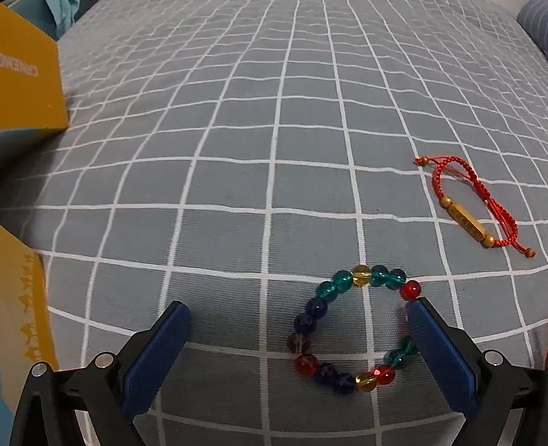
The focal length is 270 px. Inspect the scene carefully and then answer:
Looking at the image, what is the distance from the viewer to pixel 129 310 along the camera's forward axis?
0.388 feet

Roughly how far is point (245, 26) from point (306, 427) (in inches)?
17.24

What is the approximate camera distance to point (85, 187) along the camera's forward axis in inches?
6.47

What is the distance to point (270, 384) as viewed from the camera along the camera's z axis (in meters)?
0.101

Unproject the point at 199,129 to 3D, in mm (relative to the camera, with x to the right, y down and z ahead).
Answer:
(-56, -69, 186)

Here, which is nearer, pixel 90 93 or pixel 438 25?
pixel 90 93

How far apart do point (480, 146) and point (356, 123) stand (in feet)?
0.375

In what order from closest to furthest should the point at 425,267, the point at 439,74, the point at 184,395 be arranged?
the point at 184,395 < the point at 425,267 < the point at 439,74

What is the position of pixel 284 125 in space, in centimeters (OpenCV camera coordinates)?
(0.7, -6.9, 18.3)

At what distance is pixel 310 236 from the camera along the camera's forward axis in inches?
5.39

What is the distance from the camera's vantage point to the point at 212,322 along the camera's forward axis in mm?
115

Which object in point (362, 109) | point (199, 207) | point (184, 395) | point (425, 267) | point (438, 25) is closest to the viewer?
point (184, 395)

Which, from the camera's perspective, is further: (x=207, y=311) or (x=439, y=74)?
(x=439, y=74)

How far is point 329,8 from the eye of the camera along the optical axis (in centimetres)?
35.8

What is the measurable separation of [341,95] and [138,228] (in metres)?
0.183

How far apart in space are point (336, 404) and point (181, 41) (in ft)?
1.409

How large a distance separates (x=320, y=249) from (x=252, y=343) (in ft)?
0.184

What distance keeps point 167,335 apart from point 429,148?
0.652 feet

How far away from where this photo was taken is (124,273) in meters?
0.129

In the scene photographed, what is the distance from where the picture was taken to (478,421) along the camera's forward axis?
3.5 cm

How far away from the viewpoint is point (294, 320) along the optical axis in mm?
114

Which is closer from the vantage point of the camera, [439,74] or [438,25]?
[439,74]

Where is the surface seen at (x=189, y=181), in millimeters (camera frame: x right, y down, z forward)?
(-51, -25, 159)
